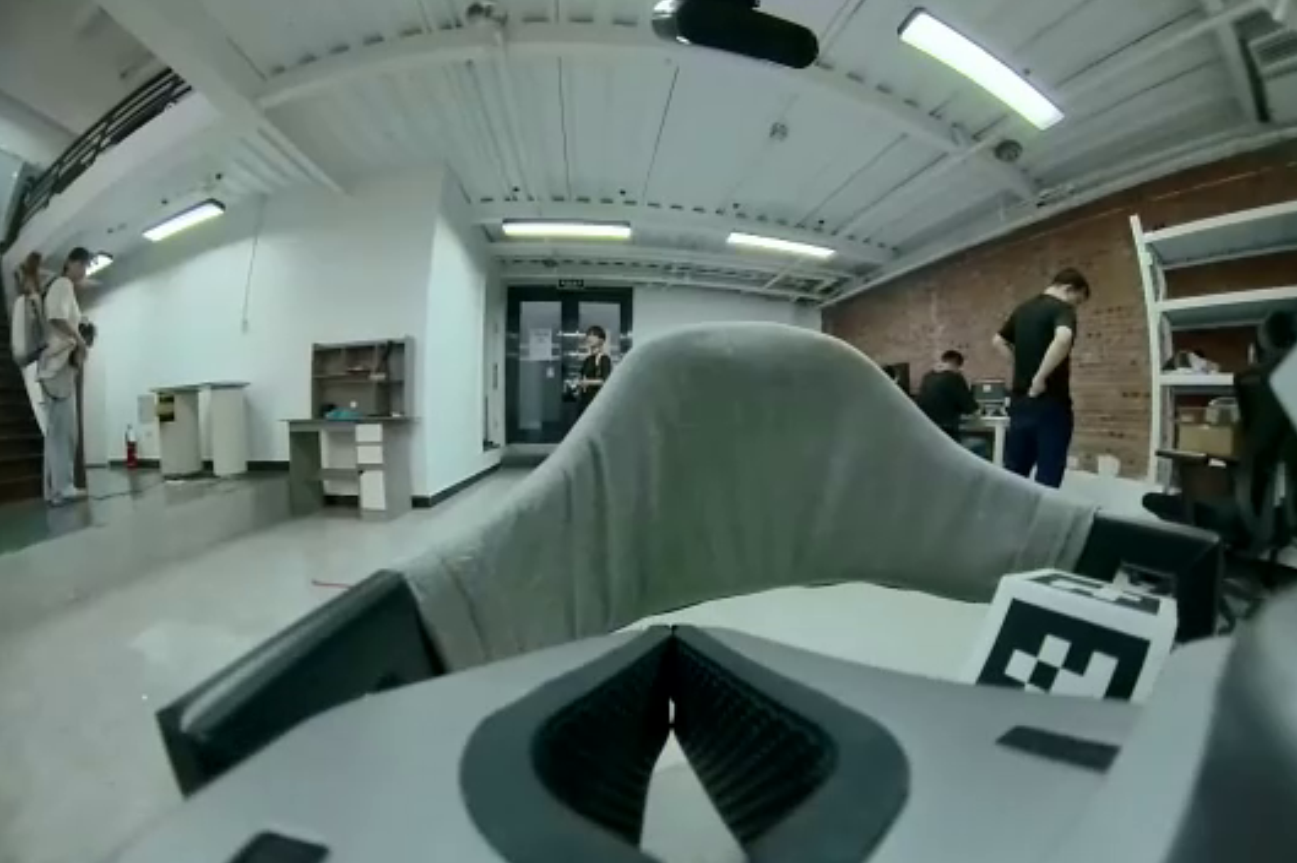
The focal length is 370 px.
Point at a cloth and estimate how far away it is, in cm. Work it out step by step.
Pixel: (741, 457)
Endpoints: (719, 326), (754, 591)
Apparent size = √((754 − 719)² + (591 − 326)²) = 267 px
Actual size ≈ 25.8 cm
Depth = focal length × actual size ÷ apparent size = 370 × 25.8 ÷ 267 = 35.8 cm
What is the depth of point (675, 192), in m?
3.084
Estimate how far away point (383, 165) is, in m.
2.167
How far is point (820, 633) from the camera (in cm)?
111.3
